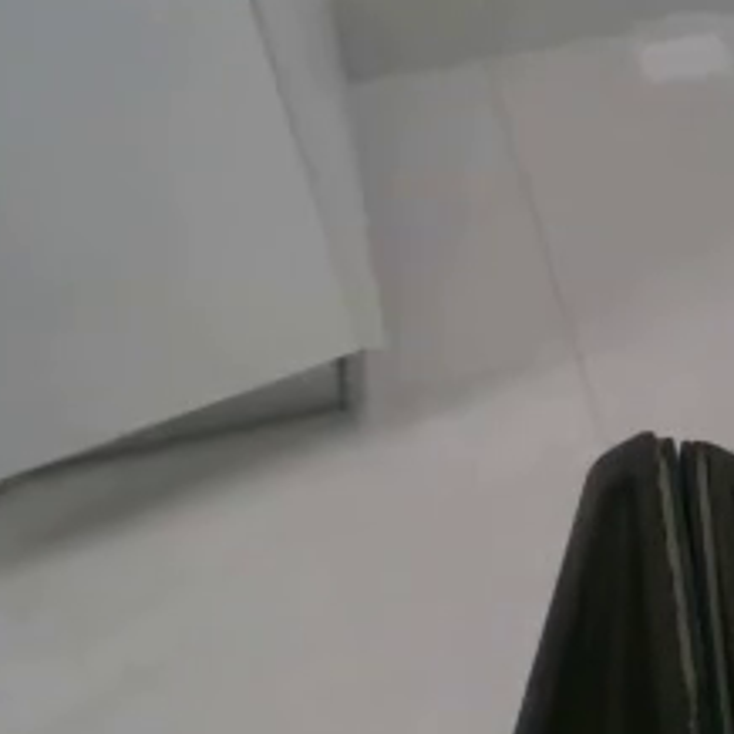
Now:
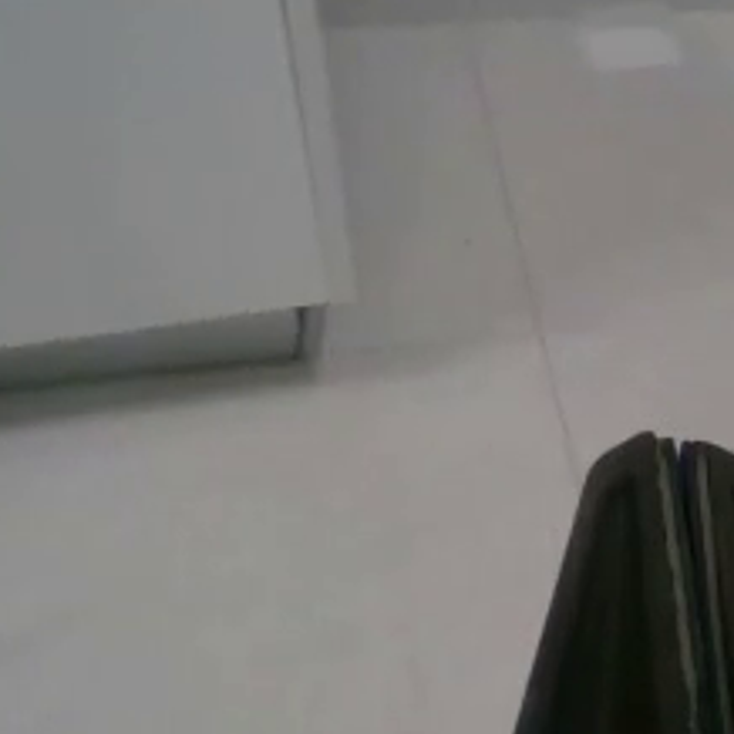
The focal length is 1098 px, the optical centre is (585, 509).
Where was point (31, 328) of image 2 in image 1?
[88, 402]
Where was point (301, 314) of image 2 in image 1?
[340, 365]
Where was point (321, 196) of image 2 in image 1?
[342, 247]
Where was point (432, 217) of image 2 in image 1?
[466, 251]
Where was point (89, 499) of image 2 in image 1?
[155, 560]
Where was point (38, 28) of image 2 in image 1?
[53, 121]
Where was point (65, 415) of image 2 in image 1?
[130, 481]
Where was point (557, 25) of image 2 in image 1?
[578, 47]
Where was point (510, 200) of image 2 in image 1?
[541, 226]
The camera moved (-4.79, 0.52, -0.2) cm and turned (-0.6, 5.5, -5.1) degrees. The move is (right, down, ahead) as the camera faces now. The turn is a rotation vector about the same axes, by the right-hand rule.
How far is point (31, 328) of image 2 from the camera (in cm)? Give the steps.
Match in image 1: (88, 402)
Lens distortion: small
Corrected for the turn = (88, 402) rotated by (0.6, -5.5, 5.1) degrees = (-33, 334)
Shift in x = -33 - 31 = -64 px
Pixels from centre = -33 - 585 = -618 px
Depth = (focal length * move right - pixels from centre * move ahead) / shift = (1098 * (-4.79) - (-618) * (-0.2)) / (-64) = (-5259.42 - 123.6) / (-64) = -5383.02 / (-64) = 84.1 cm
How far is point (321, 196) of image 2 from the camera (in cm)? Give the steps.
Match in image 1: (342, 247)
Lens distortion: small
Corrected for the turn = (342, 247) rotated by (0.6, -5.5, 5.1) degrees = (254, 202)
Shift in x = 254 - 321 = -67 px
Pixels from centre = 254 - 585 = -331 px
Depth = (focal length * move right - pixels from centre * move ahead) / shift = (1098 * (-4.79) - (-331) * (-0.2)) / (-67) = (-5259.42 - 66.2) / (-67) = -5325.62 / (-67) = 79.5 cm
